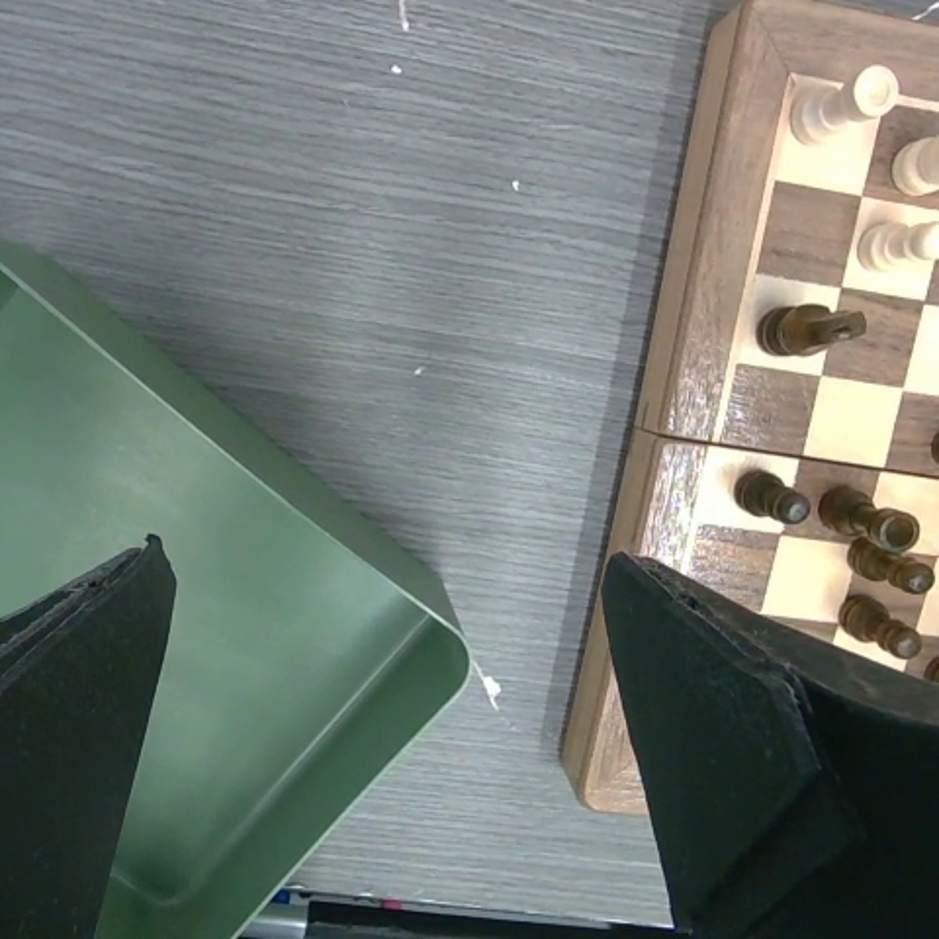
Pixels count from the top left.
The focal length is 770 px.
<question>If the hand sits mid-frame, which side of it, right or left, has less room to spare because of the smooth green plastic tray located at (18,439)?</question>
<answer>left</answer>
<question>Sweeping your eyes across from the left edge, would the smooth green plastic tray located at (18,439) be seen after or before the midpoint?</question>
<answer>before</answer>
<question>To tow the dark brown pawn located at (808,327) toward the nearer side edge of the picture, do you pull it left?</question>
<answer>no</answer>
